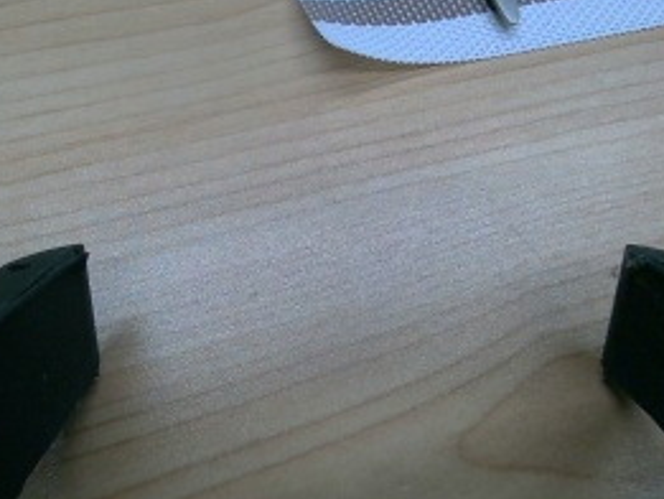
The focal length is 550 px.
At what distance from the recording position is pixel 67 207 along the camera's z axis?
0.110m

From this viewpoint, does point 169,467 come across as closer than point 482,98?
Yes

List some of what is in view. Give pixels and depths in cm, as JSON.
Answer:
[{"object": "wooden table", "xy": [141, 123], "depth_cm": 12.0}]

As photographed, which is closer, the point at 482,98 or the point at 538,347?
the point at 538,347

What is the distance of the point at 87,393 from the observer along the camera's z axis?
0.094 metres

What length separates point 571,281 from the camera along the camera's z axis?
0.110 m

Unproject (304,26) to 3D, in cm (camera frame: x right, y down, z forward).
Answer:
(-0.7, -5.5, 13.5)

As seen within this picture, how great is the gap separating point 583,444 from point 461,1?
105 millimetres

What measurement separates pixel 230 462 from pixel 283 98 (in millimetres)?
78

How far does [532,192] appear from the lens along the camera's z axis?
11.8 cm

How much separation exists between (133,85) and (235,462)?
0.085 metres

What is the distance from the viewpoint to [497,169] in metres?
0.120

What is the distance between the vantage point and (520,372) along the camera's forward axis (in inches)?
3.99

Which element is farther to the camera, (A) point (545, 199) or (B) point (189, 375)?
(A) point (545, 199)

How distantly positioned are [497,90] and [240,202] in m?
0.065

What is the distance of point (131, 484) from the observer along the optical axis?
89 millimetres

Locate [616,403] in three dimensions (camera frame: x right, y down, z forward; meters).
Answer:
(0.050, 0.027, 0.100)

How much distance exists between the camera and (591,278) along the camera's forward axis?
110mm
